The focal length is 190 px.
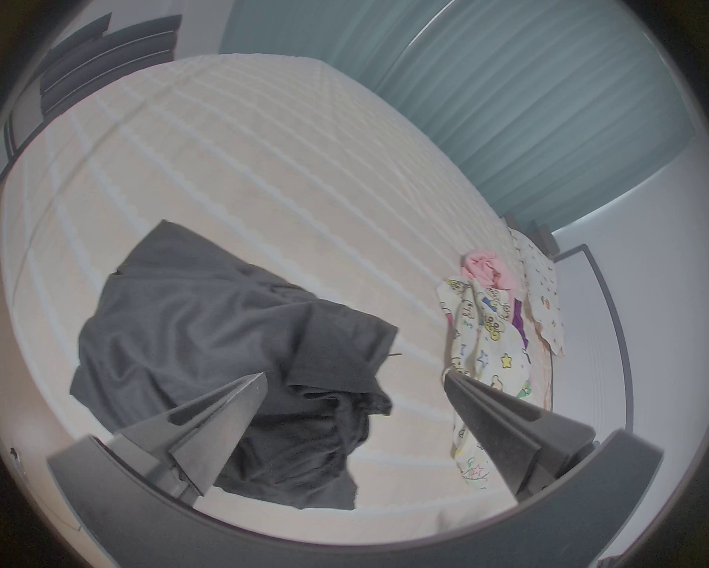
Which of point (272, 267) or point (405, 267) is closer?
point (272, 267)

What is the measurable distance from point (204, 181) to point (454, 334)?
0.465 meters

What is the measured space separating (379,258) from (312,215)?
0.392 ft

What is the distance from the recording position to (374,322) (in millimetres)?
224

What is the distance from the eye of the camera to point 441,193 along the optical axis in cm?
54.4

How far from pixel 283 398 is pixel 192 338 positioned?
92 millimetres

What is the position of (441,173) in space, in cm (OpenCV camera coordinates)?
(34.7, -43.5, 65.0)

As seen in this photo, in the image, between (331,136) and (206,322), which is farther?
(331,136)

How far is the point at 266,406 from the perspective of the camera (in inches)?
5.46

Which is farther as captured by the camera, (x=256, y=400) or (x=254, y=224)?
(x=254, y=224)

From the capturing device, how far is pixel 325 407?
0.161 metres

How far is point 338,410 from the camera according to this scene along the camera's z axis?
160mm

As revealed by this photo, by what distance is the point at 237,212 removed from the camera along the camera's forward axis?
20.4 centimetres

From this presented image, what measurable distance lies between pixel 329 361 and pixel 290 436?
79 mm

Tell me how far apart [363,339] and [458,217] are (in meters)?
0.535

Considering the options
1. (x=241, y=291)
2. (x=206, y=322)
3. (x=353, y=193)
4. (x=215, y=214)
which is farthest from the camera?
(x=353, y=193)

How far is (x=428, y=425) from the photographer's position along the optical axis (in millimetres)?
236

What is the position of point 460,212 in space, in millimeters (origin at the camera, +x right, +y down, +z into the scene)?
(365, -241, 577)

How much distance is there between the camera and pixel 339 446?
15.3cm

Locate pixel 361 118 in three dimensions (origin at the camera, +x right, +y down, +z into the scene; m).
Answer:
(0.027, -0.516, 0.486)

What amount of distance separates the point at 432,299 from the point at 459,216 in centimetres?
39.2

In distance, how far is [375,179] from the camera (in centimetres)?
37.5

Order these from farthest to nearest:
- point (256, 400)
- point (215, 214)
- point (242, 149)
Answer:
point (242, 149)
point (215, 214)
point (256, 400)
